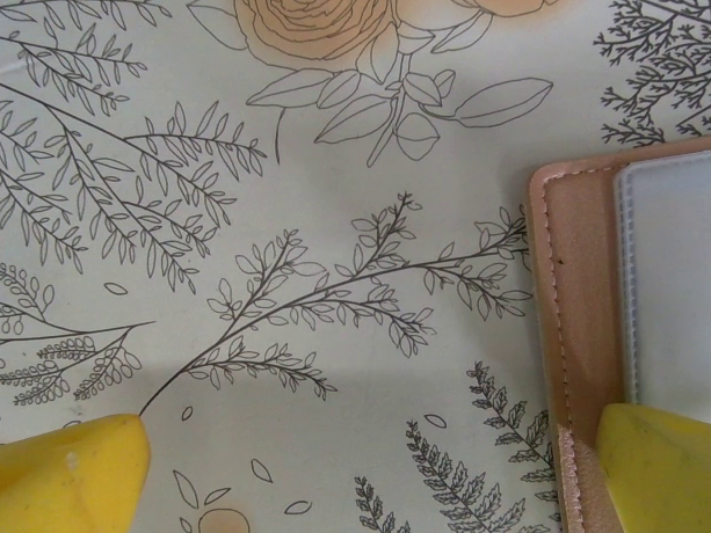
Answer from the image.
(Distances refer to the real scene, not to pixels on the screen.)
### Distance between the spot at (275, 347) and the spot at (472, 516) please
about 5.9 cm

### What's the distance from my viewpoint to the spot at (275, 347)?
about 10.3 cm

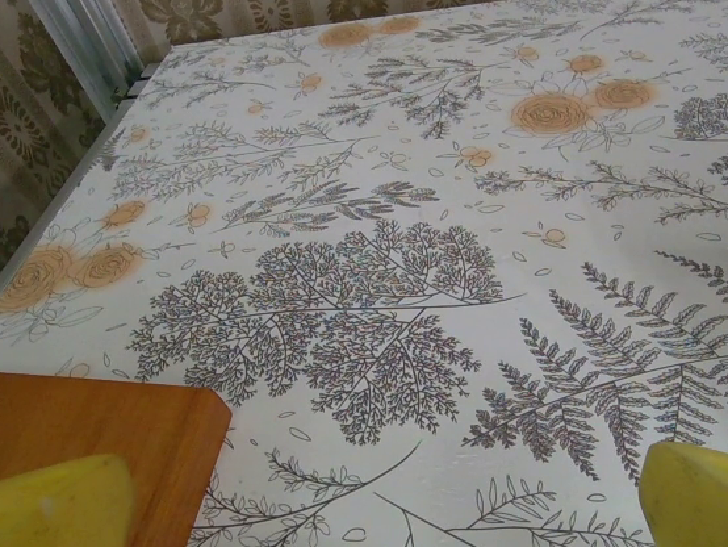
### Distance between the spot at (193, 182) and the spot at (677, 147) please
about 24.9 cm

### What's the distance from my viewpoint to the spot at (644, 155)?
about 23.9 cm

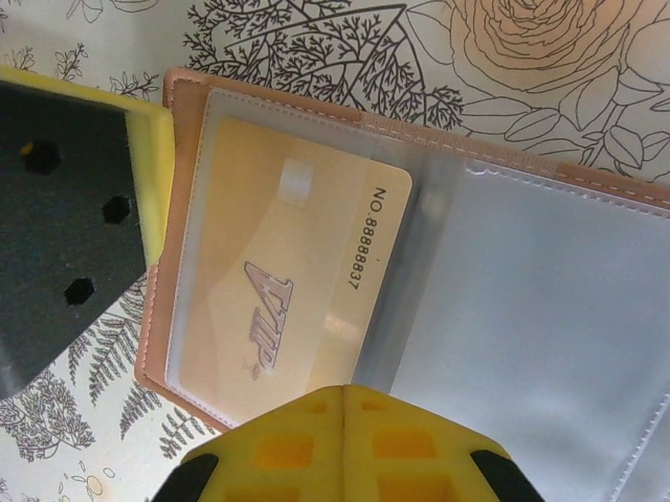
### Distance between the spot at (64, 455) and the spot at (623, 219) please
about 22.2 cm

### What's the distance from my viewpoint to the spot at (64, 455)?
about 17.6 cm

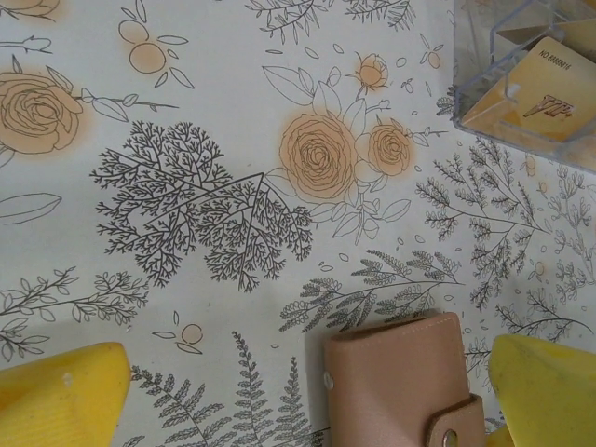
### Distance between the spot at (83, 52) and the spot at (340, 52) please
about 10.8 cm

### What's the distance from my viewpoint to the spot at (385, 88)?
about 18.4 cm

